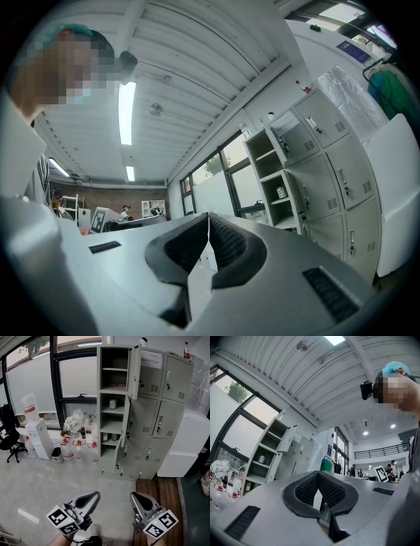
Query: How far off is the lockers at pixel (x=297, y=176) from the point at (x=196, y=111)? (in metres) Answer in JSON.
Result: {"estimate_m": 1.80}
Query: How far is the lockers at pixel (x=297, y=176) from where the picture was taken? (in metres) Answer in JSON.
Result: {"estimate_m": 0.60}
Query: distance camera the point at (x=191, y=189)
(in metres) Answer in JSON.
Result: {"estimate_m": 3.41}
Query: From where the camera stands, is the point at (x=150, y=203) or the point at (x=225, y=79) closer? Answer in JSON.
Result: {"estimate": "point at (x=225, y=79)"}
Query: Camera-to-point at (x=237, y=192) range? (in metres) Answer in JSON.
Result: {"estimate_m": 1.92}
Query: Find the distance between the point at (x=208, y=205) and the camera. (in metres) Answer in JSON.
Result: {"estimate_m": 2.68}
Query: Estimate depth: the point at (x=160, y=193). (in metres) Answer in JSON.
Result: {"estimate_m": 4.36}
